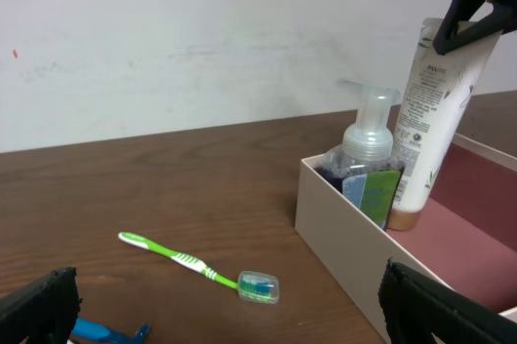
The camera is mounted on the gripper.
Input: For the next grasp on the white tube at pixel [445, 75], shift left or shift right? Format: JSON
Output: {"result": "right"}
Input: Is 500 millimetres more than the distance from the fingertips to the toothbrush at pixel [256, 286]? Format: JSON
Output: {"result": true}
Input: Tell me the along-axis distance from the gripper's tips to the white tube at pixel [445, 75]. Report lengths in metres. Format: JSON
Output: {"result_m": 0.201}
